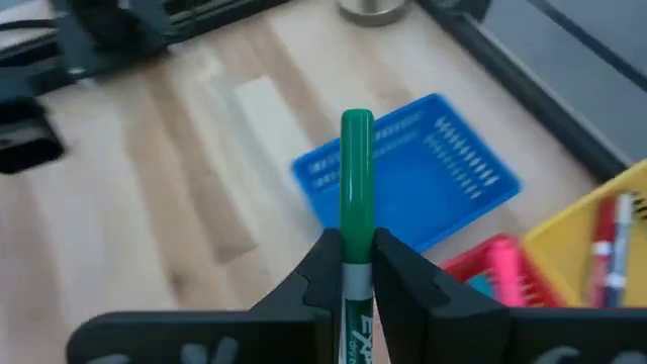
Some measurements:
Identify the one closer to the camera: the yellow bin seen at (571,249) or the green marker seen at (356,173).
green marker
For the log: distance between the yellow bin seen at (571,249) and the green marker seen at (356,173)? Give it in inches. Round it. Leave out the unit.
11
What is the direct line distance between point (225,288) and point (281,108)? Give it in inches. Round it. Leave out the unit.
8
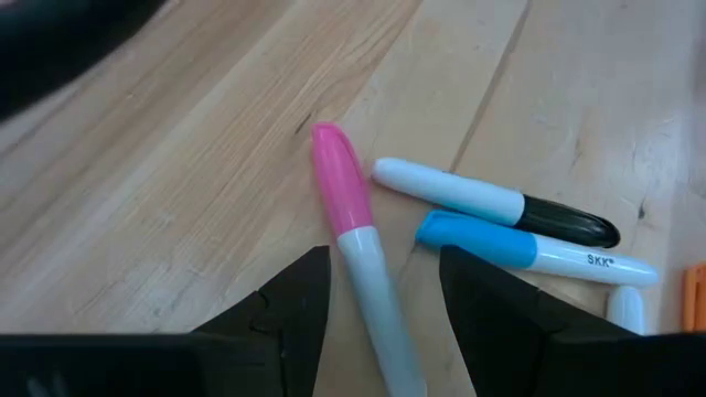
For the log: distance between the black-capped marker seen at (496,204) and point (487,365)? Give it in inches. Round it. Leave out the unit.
2
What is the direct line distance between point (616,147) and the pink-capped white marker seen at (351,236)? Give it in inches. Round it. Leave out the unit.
4
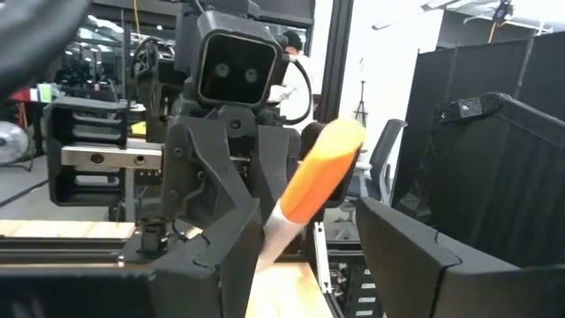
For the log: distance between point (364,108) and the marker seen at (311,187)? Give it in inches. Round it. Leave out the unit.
194
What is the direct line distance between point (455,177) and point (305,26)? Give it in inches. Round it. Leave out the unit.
129
